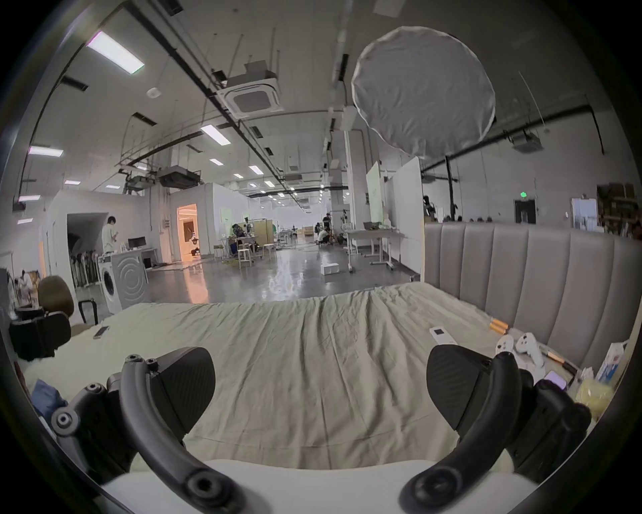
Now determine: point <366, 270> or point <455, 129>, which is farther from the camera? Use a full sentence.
Between point <366, 270> and point <455, 129>, the one lying at greater depth is point <366, 270>.

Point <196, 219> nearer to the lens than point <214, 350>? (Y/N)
N

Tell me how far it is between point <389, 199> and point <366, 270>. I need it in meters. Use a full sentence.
distance from point <389, 199> to point <366, 270> is roughly 1.65 meters

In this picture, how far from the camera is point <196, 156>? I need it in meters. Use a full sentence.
The camera is separated from point <196, 156> by 5.69 meters.

